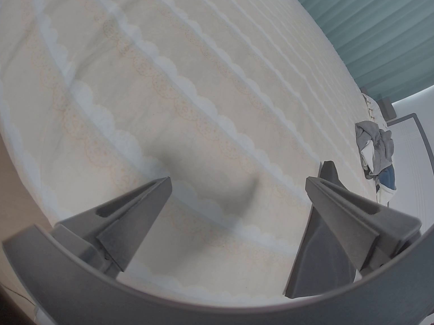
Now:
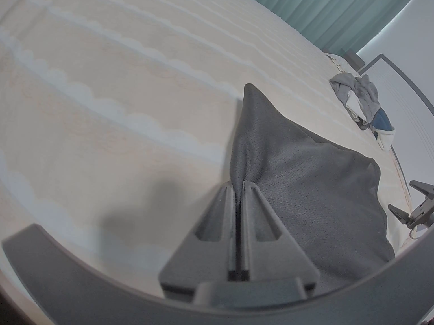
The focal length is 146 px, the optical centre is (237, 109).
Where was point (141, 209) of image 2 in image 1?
[217, 178]
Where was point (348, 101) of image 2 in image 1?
[364, 148]
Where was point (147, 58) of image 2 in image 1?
[234, 73]
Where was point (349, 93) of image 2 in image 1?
[368, 141]
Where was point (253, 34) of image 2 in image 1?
[307, 65]
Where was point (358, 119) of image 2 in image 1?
[366, 168]
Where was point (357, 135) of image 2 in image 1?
[360, 182]
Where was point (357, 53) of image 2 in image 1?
[393, 104]
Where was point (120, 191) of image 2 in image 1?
[207, 164]
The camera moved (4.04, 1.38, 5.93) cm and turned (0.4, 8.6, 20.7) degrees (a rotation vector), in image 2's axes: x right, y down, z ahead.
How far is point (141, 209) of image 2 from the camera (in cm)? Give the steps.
Match in image 1: (217, 178)
Lens distortion: too large to triangulate
Estimated depth ~ 6.3 cm
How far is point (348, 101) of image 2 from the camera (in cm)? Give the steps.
Match in image 1: (364, 148)
Lens distortion: too large to triangulate
Estimated depth ~ 42.5 cm
